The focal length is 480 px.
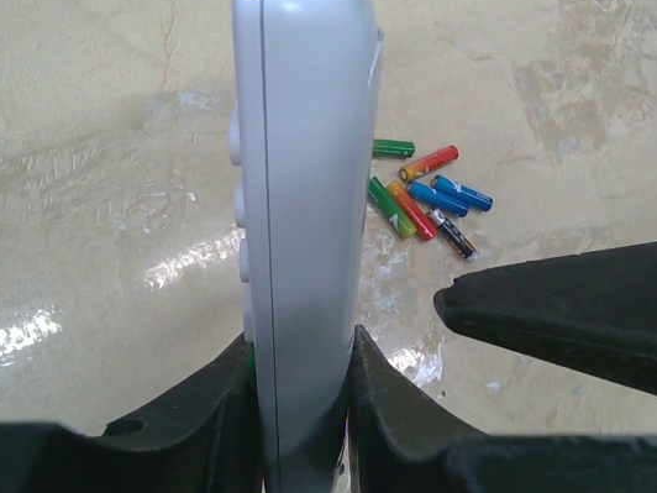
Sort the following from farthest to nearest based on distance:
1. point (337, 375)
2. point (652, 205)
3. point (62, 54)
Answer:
1. point (652, 205)
2. point (62, 54)
3. point (337, 375)

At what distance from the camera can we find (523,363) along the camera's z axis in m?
0.315

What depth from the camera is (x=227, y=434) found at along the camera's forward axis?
7.7 centimetres

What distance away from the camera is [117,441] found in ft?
0.195

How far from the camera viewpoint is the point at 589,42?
0.390 m

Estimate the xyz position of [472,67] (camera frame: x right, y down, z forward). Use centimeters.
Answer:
(10.4, -13.0, 34.7)

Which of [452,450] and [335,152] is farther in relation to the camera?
[335,152]

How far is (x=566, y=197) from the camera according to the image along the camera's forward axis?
352mm

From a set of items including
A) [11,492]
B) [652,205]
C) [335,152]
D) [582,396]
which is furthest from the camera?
[652,205]

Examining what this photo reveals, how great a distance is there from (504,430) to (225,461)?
27.3 cm

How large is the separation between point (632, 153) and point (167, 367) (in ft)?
1.251

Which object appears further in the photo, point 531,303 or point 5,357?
point 5,357

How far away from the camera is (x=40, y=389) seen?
22.9 cm

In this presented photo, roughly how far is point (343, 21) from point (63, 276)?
0.230 m

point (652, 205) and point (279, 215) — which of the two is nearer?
point (279, 215)

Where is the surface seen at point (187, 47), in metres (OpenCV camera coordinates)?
(-0.083, -0.116, 0.283)

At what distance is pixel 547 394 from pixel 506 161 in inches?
6.41

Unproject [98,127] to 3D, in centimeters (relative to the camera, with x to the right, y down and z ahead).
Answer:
(-12.4, -6.4, 26.0)

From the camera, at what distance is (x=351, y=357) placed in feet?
0.357

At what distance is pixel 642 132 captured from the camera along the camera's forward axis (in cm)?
39.0

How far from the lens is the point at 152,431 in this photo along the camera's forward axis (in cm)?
6.8
